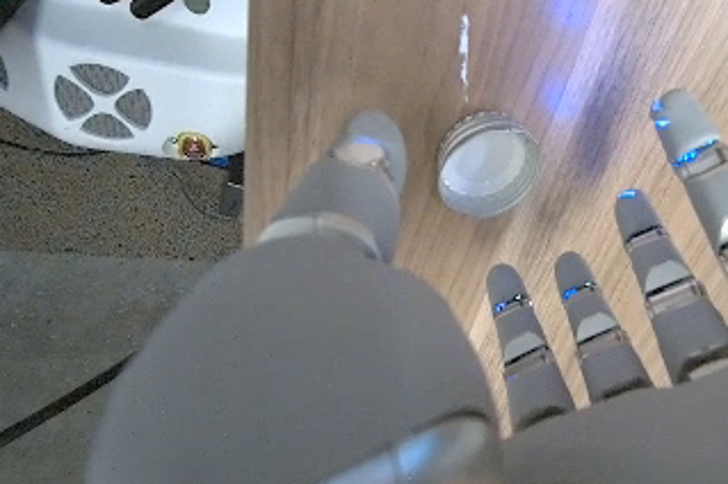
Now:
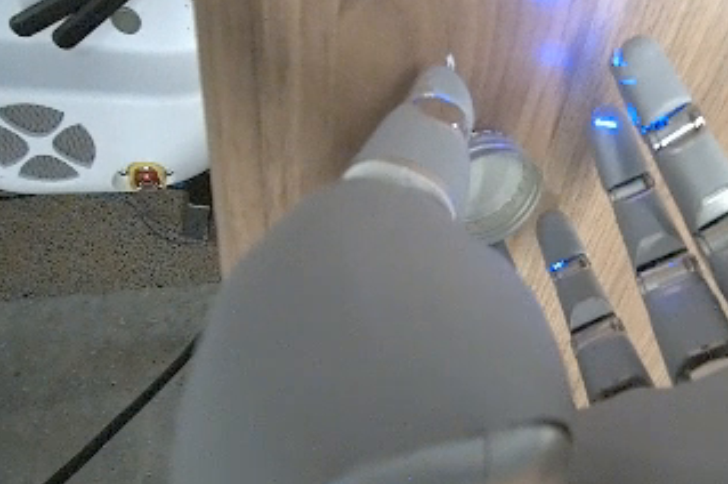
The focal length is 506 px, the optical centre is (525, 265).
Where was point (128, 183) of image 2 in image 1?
[177, 151]
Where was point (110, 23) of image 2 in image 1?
[182, 2]
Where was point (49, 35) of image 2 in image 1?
[127, 5]
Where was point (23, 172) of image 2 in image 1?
[85, 127]
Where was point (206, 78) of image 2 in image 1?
[253, 1]
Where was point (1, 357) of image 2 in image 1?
[37, 303]
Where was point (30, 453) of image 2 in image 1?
[49, 397]
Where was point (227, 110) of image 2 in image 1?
[266, 33]
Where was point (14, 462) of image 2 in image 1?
[33, 403]
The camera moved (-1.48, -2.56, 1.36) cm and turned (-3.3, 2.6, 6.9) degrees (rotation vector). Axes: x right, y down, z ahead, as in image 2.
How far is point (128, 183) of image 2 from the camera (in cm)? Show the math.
Match in image 1: (177, 151)
Lens distortion: small, but non-square pixels can throw off triangulation
Estimated depth ≈ 63.6 cm
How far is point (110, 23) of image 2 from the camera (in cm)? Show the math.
Match in image 1: (182, 2)
Lens distortion: small, but non-square pixels can throw off triangulation
Estimated depth ≈ 55.6 cm
